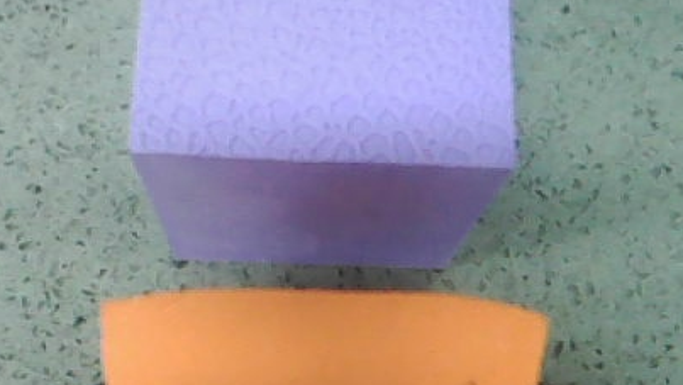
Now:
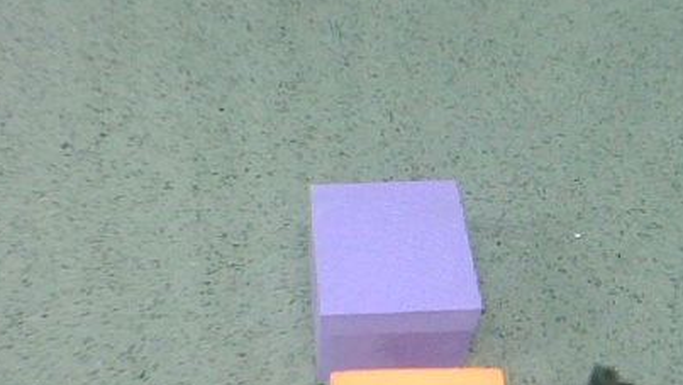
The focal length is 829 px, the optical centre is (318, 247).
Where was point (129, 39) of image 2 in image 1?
out of view
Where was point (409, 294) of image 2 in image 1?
[349, 117]
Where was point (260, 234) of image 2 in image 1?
out of view
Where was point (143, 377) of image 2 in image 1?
out of view
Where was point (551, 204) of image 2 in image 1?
out of view
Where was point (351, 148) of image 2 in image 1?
out of view
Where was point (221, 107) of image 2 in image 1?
out of view
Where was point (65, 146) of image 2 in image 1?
out of view
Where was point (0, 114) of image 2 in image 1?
out of view
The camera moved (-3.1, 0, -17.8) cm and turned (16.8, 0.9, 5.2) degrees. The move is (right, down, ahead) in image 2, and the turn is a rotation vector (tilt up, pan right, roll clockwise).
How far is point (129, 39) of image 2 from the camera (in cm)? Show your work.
In image 1: out of view, so can't triangulate
Depth ≈ 46.6 cm
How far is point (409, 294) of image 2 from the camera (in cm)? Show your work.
In image 1: (349, 117)
Lens distortion: small
Corrected for the turn = (349, 117) rotated by (-16.8, -0.9, -5.2) degrees = (335, 360)
Disparity in x = 335 - 409 = -74 px
Pixels from centre = 335 - 318 = 17 px
Depth = (focal length × move right - pixels from centre × move ahead) / disparity = (829 × (-3.1) - 17 × (-17.8)) / (-74) = (-2569.9 - (-302.6)) / (-74) = -2267.3 / (-74) = 30.6 cm
